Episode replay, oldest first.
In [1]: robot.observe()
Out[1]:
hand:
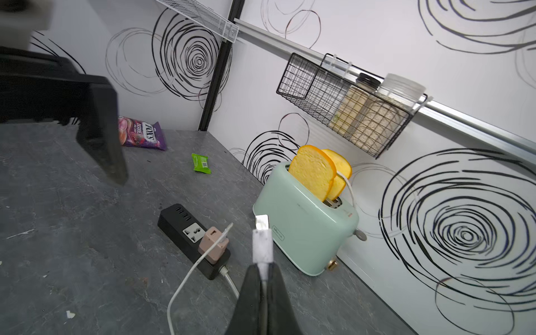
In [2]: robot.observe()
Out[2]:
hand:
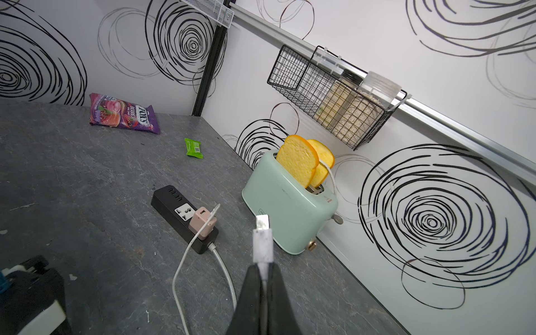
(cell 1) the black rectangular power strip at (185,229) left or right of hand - Left
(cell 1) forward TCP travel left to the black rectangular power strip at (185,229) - 0.211 m
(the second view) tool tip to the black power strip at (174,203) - 0.361 m
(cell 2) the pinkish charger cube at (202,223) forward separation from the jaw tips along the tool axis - 0.204 m
